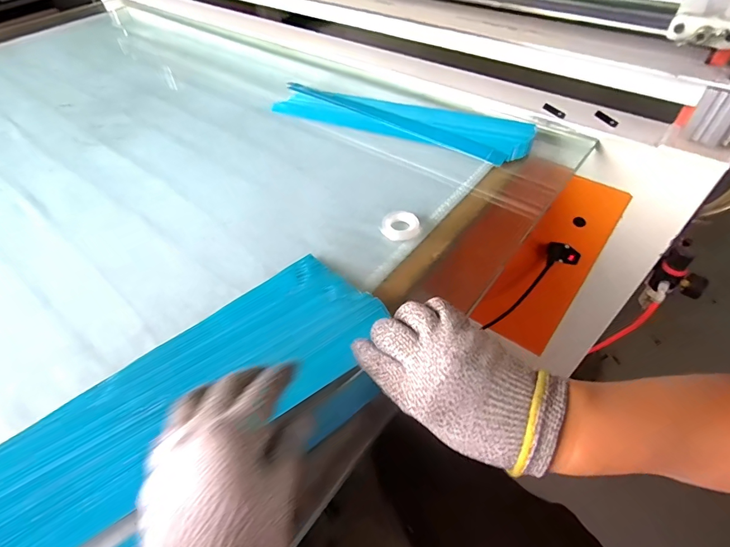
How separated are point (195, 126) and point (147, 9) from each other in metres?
0.808

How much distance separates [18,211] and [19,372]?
10.53 inches

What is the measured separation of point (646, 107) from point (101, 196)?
2.564ft

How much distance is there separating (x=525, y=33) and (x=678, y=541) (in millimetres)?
1111

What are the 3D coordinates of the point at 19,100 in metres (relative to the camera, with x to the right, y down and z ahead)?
(-0.642, -0.321, 0.745)

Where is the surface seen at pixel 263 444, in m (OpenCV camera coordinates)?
(-0.056, 0.094, 0.220)

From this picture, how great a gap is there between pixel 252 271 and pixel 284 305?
76mm

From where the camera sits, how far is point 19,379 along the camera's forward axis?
0.367m

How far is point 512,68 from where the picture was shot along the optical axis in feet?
2.208

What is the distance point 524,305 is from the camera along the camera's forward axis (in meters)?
0.900

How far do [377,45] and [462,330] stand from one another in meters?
0.751

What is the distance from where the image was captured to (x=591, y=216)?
677 mm

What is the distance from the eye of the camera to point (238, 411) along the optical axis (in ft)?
0.725

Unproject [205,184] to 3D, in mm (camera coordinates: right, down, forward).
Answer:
(-220, -123, 553)

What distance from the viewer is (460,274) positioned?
2.669 feet

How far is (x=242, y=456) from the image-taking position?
204 millimetres

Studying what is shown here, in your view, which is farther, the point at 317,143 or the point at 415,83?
the point at 415,83

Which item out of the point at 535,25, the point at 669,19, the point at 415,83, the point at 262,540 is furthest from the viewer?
the point at 415,83

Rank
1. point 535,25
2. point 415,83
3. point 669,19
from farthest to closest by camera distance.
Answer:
point 415,83 > point 535,25 > point 669,19

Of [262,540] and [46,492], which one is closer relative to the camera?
[262,540]

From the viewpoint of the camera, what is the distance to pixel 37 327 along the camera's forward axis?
40.2 centimetres

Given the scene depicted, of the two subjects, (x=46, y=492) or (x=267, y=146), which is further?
(x=267, y=146)

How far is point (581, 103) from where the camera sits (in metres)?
0.643
